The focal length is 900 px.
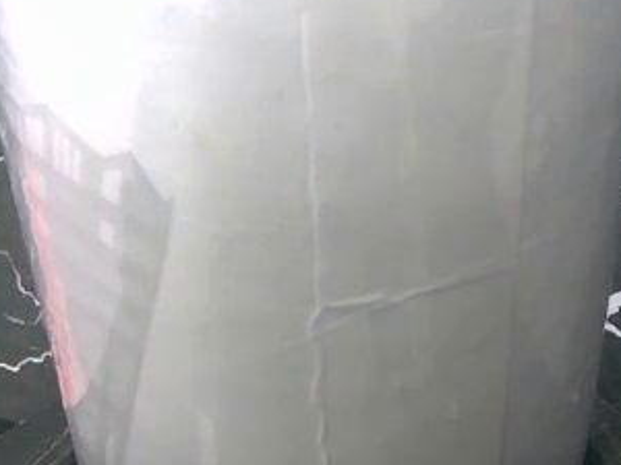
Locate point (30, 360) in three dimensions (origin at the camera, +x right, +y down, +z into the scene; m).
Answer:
(-0.106, 0.049, 0.343)

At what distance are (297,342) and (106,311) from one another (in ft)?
0.06

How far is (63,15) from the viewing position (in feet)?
0.22

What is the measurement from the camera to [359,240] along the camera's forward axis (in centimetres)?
6.8

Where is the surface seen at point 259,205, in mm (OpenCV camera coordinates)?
(-4, -2, 67)

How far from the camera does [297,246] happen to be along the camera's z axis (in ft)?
0.23

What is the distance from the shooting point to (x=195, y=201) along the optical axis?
0.223ft

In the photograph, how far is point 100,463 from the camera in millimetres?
89

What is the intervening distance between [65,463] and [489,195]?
6.0 centimetres

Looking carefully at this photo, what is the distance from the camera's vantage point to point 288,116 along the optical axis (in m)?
0.07

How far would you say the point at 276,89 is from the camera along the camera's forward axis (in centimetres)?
6.4

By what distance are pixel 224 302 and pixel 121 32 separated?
2.2 centimetres

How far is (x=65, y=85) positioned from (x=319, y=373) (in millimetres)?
30

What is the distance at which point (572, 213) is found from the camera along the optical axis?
74mm

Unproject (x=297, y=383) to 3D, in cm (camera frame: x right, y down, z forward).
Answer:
(-0.1, 1.2, 7.3)

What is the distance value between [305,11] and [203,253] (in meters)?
0.02

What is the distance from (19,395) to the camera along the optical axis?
0.34m
